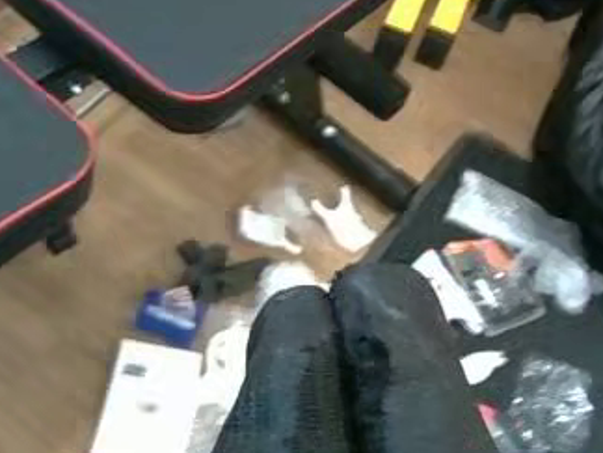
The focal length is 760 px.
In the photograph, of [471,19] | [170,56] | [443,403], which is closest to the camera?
[443,403]

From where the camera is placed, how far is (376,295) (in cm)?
8.4

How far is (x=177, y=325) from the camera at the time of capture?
2.785 feet

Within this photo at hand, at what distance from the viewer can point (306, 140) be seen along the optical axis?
1.050 m

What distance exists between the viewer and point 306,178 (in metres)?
1.021

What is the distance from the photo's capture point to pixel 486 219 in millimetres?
1033

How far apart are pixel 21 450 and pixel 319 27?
517mm

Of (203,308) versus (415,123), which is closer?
(203,308)

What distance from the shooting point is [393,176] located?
3.301 feet

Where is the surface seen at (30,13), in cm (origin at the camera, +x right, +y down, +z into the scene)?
(-19.5, -15.3, 52.8)

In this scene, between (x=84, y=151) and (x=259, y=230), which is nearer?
(x=84, y=151)

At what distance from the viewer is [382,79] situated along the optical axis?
841mm

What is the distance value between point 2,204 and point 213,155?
610mm

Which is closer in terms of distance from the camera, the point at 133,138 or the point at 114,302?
the point at 114,302

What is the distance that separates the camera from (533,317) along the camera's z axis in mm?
971

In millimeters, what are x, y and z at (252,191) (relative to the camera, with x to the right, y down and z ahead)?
(-65, -48, 989)

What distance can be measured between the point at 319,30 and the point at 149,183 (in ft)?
1.537

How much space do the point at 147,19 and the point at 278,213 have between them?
47.0 centimetres

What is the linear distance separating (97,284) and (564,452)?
56.7 cm

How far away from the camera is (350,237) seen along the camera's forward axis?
981 millimetres

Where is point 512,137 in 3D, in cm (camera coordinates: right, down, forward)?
(32.5, -13.9, 115.8)

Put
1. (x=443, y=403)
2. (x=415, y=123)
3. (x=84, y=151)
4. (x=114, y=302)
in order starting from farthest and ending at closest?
(x=415, y=123)
(x=114, y=302)
(x=84, y=151)
(x=443, y=403)
